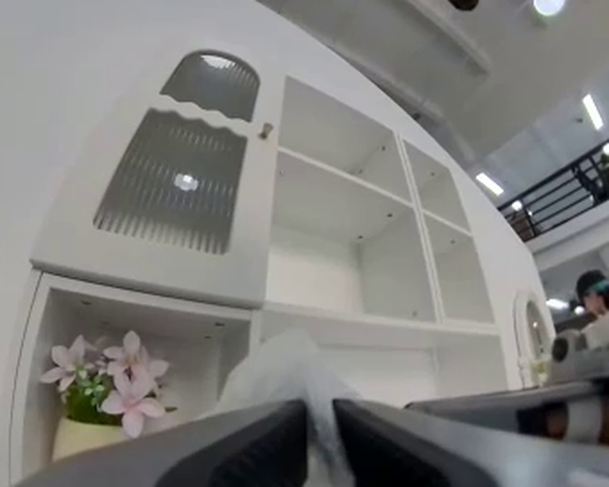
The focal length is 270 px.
**which of pixel (473, 38) and pixel (343, 167) does the camera see from farther away**
pixel (473, 38)

**How far is pixel (402, 43) from me, looking through this camera, in feet?**
13.5 ft

**Tell me the distance between the camera and pixel (335, 42). In feet, please.**
13.6 ft

**How much distance separates the camera from pixel (343, 414), in feet?**
0.3 ft

**Work out which of pixel (326, 49) and pixel (70, 296) is closer to the camera.**
pixel (70, 296)

